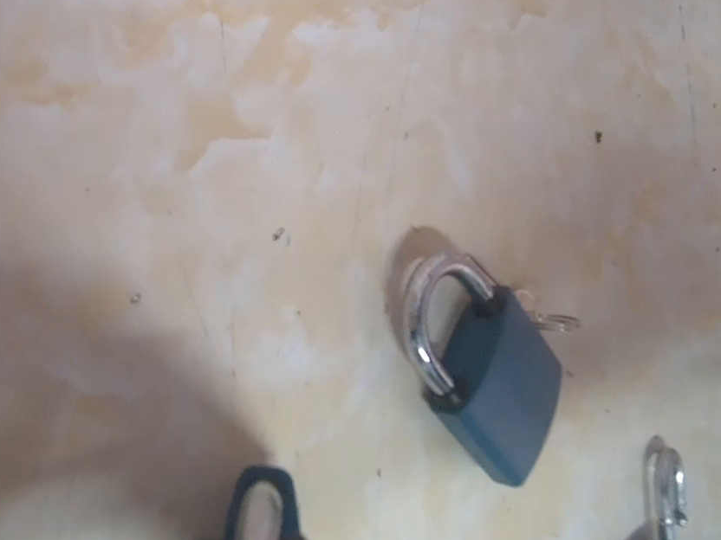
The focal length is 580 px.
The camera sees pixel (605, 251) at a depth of 27 centimeters.
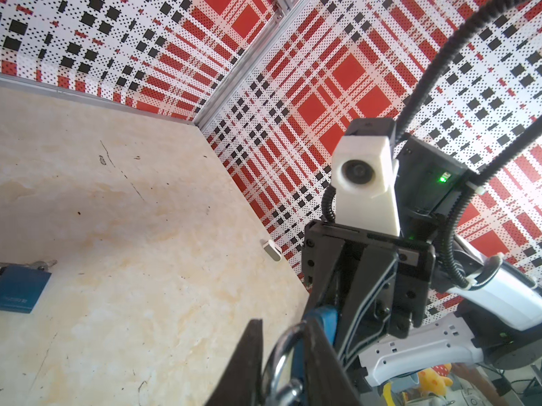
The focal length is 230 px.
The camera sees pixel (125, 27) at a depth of 50 centimeters.
